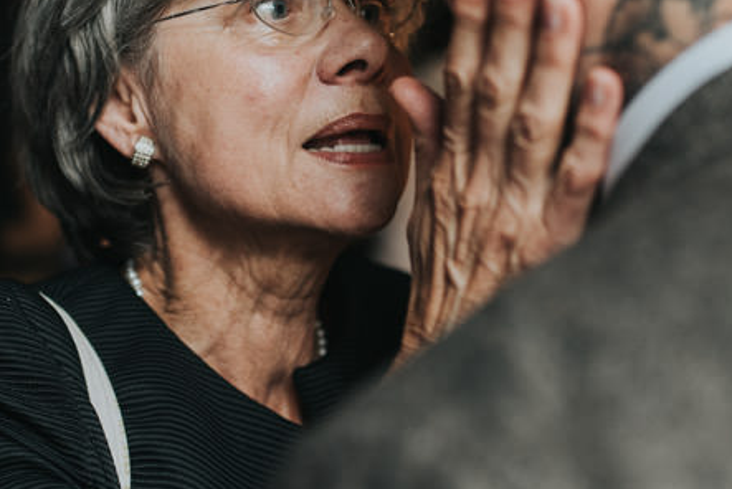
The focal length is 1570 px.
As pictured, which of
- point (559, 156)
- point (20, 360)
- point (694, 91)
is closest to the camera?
point (694, 91)

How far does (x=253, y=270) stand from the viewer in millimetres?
1579

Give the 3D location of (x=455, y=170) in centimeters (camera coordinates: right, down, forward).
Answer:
(6, -5, 111)

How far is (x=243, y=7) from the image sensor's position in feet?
5.05

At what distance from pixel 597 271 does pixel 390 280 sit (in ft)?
3.44

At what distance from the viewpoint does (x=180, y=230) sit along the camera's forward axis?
1624 mm

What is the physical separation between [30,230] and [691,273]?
10.9 ft

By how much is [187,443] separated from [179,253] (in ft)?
0.98

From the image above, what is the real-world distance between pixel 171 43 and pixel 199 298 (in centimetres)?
26

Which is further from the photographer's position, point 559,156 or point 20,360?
point 20,360

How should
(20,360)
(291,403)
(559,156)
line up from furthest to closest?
1. (291,403)
2. (20,360)
3. (559,156)

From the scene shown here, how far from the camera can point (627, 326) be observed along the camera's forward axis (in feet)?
2.30

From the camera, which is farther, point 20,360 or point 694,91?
point 20,360

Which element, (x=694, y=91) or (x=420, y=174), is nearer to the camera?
(x=694, y=91)

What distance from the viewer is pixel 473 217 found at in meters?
1.10

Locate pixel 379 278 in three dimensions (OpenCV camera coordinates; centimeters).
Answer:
(1, 4, 177)

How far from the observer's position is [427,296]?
1187 millimetres

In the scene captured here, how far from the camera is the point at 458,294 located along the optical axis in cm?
115

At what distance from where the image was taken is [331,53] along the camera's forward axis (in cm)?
155

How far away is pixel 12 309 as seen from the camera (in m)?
1.37

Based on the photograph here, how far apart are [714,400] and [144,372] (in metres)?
0.81

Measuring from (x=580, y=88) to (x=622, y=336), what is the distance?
29 cm

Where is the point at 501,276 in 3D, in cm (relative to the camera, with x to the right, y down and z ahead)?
(9, 2, 108)
